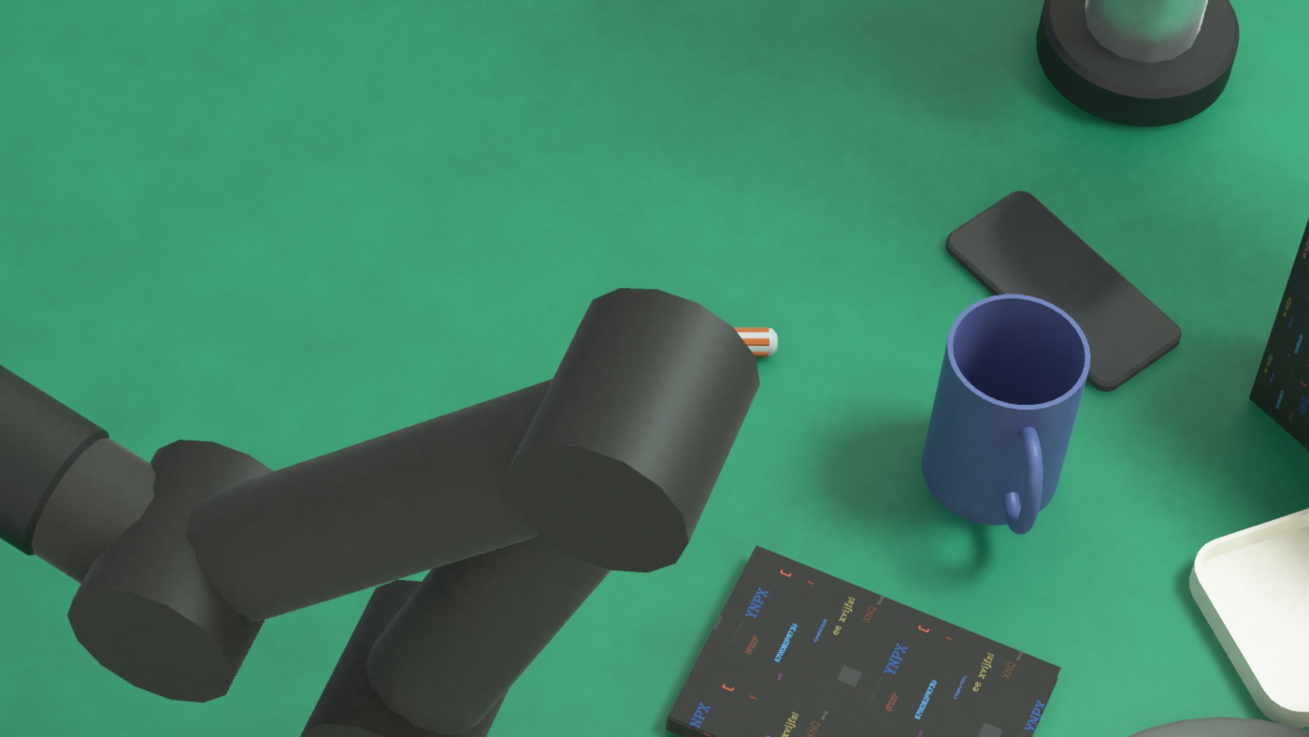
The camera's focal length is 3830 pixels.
Q1. Quick one: depth of the point at [420, 575]?
A) 1.11 m B) 2.15 m C) 4.18 m D) 8.11 m
A1. B

Q2. what is distance of the mug located at [994, 438] to the camera
A) 1.37 m B) 0.57 m C) 0.88 m D) 2.13 m
A2. D

Q3. Depth estimate for the book located at [850, 667], please.
A) 0.76 m B) 2.12 m C) 1.27 m
A3. B

Q4. Estimate how far from the lens the phone located at [1068, 280] is.
A) 0.61 m B) 1.19 m C) 2.30 m
A4. C

Q5. What's the length of the vector from the book located at [850, 667] to the point at [720, 700]?
A) 0.08 m B) 0.15 m C) 0.59 m D) 0.30 m
A5. A

